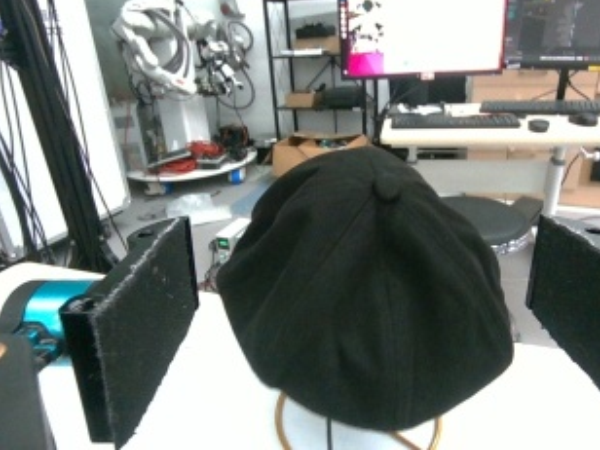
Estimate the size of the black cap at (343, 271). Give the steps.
Physical span ≈ 19.4 cm
Edge pixels: (276, 182), (447, 409)
Span in the image = √((447 - 276)² + (409 - 182)²) = 284 px
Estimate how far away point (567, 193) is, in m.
2.329
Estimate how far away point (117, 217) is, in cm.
256.5
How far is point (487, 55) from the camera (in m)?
1.569
